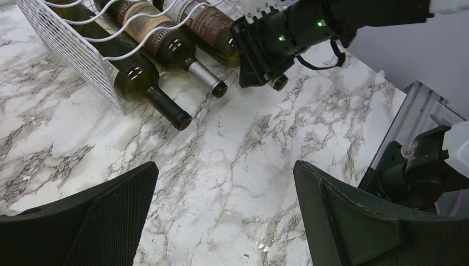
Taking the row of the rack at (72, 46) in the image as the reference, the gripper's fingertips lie below it.
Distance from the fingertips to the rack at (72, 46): 30.1 cm.
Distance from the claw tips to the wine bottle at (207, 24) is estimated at 32.2 cm.
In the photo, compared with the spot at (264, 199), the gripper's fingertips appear higher.
